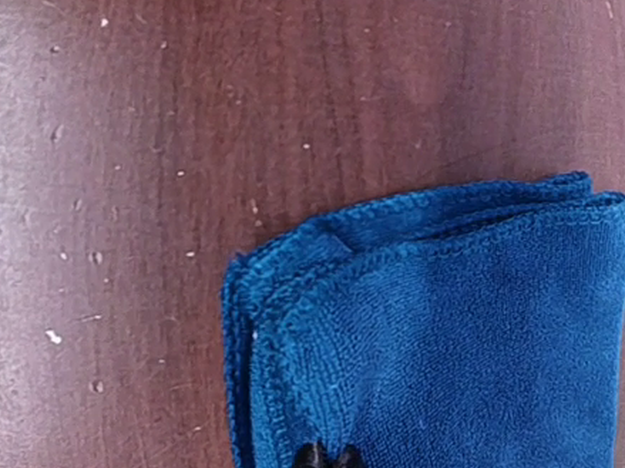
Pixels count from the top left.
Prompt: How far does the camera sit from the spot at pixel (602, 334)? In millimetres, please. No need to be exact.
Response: 153

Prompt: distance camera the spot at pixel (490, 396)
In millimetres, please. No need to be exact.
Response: 144

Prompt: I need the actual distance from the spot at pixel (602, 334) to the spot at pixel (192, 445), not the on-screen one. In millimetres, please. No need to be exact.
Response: 146

